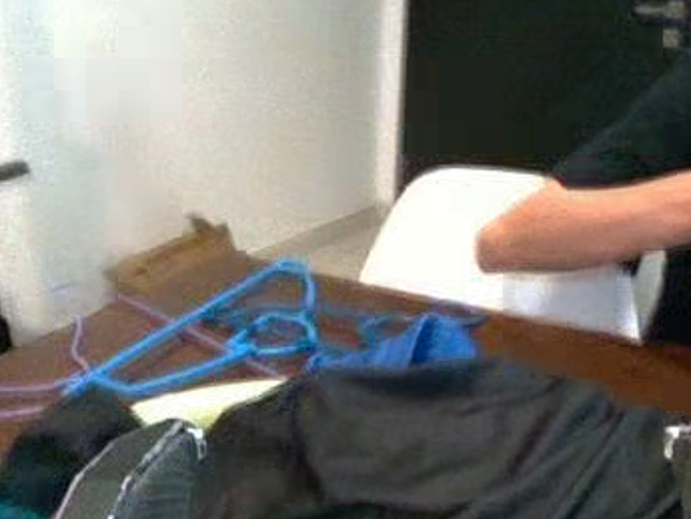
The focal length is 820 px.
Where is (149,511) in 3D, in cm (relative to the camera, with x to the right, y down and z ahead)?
(-2.1, 2.7, 8.7)

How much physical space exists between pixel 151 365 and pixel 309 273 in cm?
22.4

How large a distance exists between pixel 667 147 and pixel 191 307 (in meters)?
0.479

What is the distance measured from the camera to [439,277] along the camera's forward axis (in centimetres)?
92.3

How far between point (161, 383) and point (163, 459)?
547mm

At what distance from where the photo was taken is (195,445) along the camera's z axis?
106 mm

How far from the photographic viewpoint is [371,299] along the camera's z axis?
785 mm

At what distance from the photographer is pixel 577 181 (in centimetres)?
78.3

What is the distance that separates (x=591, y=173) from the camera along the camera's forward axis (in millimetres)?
785

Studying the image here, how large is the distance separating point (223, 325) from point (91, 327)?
0.384 ft

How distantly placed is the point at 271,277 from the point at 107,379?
0.243 m

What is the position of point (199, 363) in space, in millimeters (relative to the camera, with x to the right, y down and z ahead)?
(-118, 85, 661)

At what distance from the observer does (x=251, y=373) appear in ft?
2.095

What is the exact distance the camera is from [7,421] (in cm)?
56.2

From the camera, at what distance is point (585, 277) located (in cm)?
83.4

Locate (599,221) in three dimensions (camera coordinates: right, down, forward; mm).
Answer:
(218, -32, 699)

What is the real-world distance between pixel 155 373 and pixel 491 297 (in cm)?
41.3

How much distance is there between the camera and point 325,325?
73.0 centimetres
